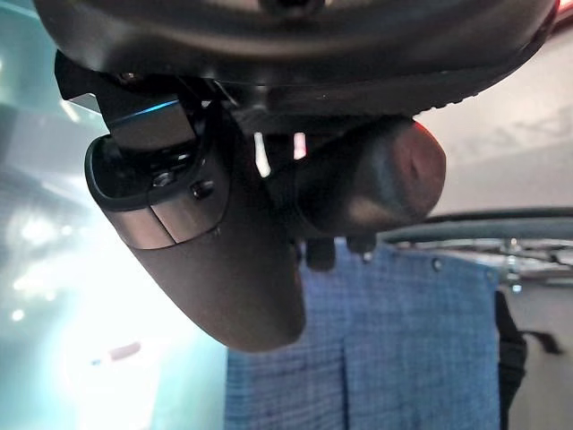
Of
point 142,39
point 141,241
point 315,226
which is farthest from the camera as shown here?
point 315,226

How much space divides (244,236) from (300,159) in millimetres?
37

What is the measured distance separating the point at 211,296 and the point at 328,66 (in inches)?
2.36

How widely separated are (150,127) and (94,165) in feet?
0.063

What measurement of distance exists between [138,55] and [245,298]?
0.195 ft

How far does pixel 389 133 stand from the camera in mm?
65

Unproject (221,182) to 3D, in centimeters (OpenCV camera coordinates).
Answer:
(-1.4, -0.9, 5.7)

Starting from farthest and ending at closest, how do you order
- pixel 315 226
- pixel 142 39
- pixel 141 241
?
pixel 315 226 → pixel 141 241 → pixel 142 39

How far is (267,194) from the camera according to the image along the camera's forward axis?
7.4 centimetres

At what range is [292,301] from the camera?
0.290ft

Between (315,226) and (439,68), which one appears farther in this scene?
(315,226)

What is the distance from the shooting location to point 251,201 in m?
0.065

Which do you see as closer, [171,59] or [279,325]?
[171,59]

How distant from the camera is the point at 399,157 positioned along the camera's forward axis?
0.065 metres

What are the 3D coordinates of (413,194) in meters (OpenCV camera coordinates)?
(0.031, -0.007, 0.066)

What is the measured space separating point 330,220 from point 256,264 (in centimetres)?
2.5

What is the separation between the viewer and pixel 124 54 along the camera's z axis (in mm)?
41

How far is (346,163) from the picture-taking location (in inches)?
2.81

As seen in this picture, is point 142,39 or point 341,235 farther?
point 341,235

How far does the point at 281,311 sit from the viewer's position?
0.086 meters

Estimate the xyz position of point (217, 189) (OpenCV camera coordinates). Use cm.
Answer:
(-1.5, -0.7, 5.7)

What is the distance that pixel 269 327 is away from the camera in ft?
0.286
